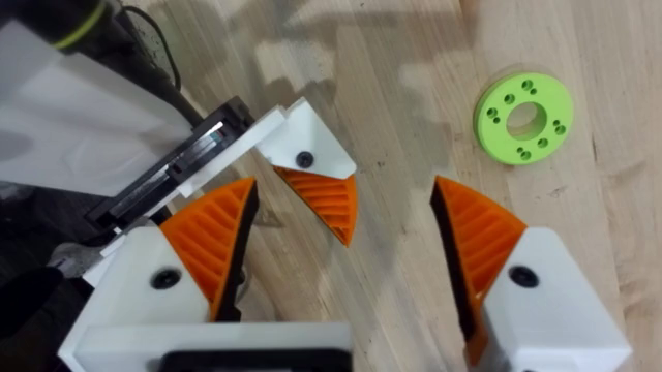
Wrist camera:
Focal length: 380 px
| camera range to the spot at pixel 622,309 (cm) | 46.1 |
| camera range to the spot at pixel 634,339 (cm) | 47.7 |
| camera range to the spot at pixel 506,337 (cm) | 10.1 |
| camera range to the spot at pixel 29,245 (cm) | 149.8 |
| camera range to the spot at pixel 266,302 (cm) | 47.2 |
